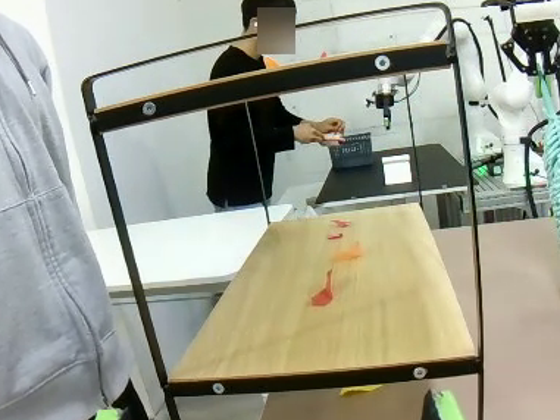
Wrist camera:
Question: Point (74, 25) is how far from the camera? Reply in plain English.
Answer: It's roughly 1.99 m from the lens.

Question: Estimate the distance between the camera and the shelf near (397, 320). Reply in plain English.
Answer: Depth: 0.36 m.

Question: Is it more than 0.96 m from the camera to point (256, 416)? Reply YES or NO.
Answer: YES

Question: Tell me the distance from the viewpoint to point (532, 357). Reply in plain English.
Answer: It's 0.55 m away.

